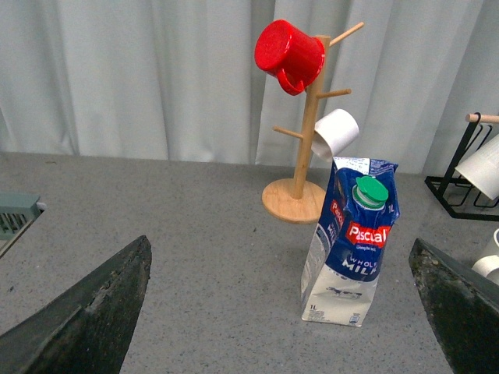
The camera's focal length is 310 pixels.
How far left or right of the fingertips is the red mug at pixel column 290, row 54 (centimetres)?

4.2 centimetres right

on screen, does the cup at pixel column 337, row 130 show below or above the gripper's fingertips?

above

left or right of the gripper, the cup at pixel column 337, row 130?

right

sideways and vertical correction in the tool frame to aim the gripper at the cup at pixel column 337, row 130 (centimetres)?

13.5 centimetres right, 10.0 centimetres down

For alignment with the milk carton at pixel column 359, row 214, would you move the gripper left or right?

right

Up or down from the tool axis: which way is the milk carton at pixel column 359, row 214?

down

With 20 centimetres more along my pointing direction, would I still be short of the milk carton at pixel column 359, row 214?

no

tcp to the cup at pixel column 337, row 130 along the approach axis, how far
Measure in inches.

16.2 inches

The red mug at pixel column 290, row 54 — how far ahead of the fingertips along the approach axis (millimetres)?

340 millimetres

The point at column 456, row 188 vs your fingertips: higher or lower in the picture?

higher

